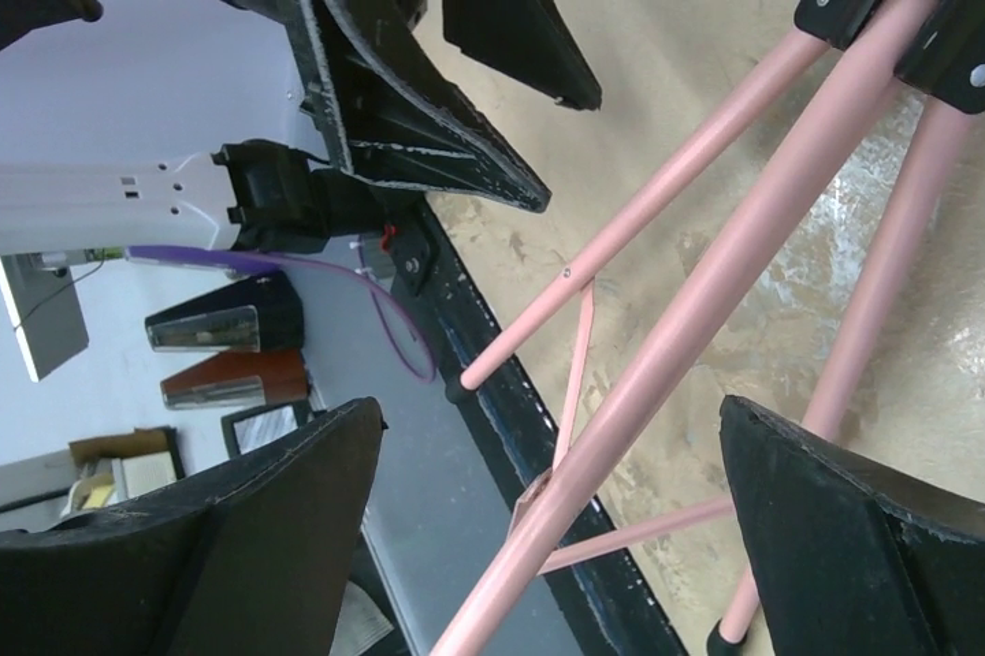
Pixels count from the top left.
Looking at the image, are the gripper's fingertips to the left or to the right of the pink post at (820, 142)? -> Left
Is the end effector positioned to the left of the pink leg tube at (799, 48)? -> Yep
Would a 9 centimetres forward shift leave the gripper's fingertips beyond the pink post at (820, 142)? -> Yep
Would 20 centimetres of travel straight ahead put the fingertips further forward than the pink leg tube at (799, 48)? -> Yep
